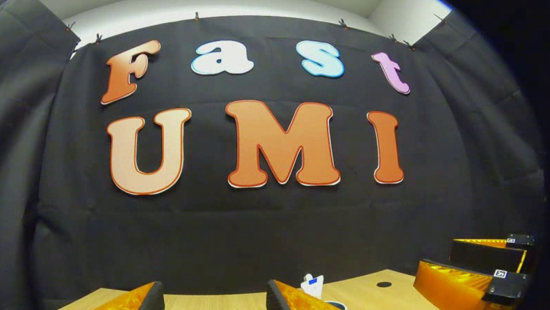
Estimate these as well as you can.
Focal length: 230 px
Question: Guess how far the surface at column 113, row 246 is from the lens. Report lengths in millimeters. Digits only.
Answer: 319

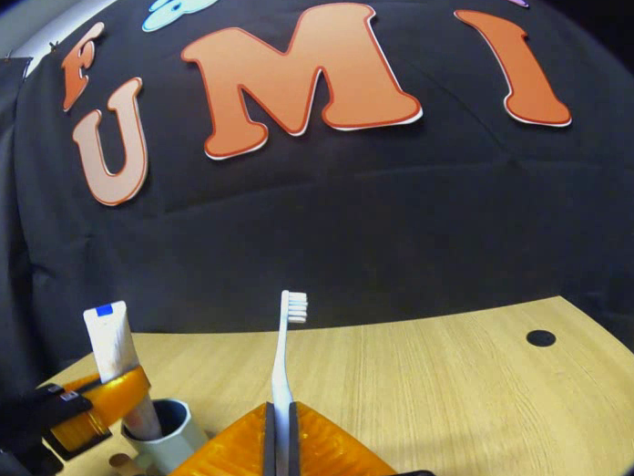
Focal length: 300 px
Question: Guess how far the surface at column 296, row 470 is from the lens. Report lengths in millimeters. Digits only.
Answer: 68

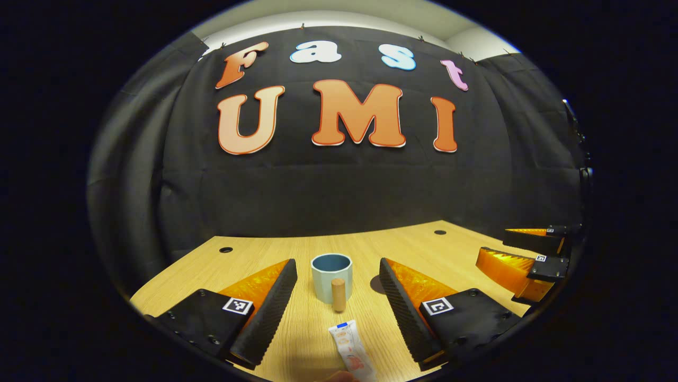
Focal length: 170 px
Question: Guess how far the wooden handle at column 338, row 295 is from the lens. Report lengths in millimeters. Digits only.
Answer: 220

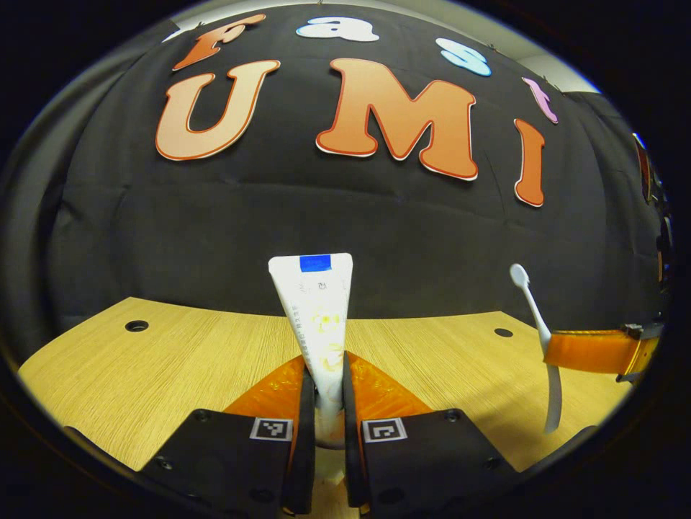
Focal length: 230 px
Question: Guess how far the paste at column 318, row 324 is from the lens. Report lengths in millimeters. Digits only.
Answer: 108

